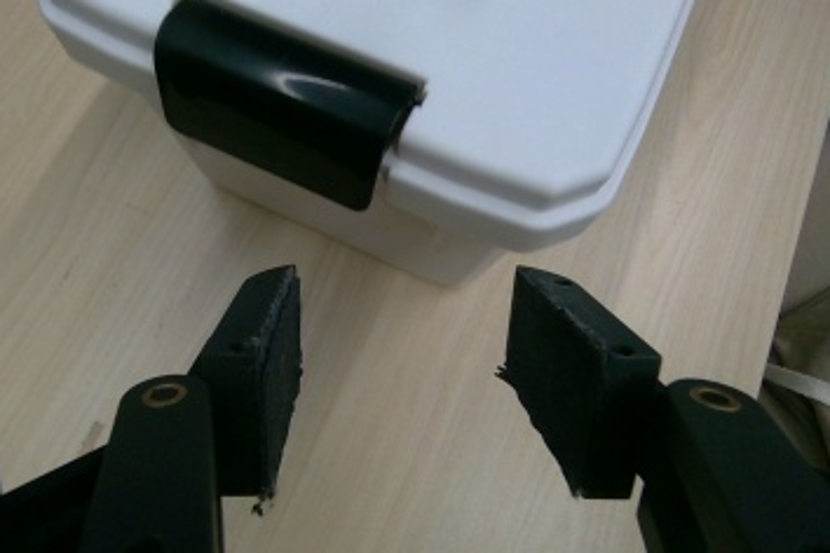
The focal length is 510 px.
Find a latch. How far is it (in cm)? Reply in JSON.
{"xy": [287, 99], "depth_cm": 13.0}
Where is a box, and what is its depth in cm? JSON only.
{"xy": [519, 97], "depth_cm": 12.9}
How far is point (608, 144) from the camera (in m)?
0.13
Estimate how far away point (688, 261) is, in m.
0.27
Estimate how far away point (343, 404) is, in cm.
24.9
